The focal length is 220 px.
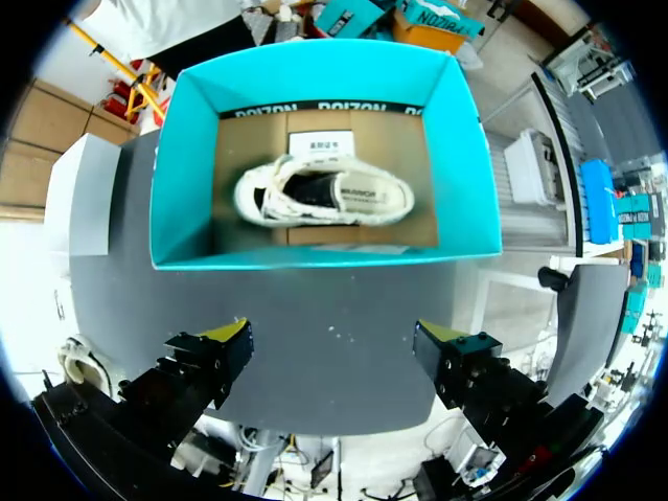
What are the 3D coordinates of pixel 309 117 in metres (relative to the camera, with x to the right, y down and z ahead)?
(-0.042, -0.233, 0.337)

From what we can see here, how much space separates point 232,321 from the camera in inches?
13.82

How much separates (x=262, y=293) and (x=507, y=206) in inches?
24.62

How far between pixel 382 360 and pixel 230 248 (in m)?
0.326

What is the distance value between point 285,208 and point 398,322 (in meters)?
0.259

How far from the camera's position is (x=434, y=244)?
34.0cm

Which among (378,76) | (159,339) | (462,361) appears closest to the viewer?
(462,361)

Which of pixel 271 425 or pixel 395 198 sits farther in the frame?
pixel 271 425

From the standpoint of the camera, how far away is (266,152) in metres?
0.337

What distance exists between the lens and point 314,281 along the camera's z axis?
350 millimetres

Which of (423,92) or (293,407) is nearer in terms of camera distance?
(423,92)

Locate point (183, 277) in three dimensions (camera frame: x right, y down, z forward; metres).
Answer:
(-0.286, 0.053, 0.348)

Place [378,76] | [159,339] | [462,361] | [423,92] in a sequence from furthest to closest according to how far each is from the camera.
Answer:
[159,339]
[423,92]
[378,76]
[462,361]

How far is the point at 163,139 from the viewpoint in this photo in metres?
0.191

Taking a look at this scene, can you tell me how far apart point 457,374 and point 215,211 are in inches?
15.21

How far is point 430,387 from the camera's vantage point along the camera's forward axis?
14.06 inches

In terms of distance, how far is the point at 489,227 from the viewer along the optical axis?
211 mm

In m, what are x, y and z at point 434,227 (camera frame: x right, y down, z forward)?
(0.167, -0.038, 0.339)

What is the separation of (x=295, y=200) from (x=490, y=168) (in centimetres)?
24.7

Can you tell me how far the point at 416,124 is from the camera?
334mm

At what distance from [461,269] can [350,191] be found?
246mm

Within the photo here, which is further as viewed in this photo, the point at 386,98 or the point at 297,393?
the point at 297,393

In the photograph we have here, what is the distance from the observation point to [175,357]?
6.3 centimetres
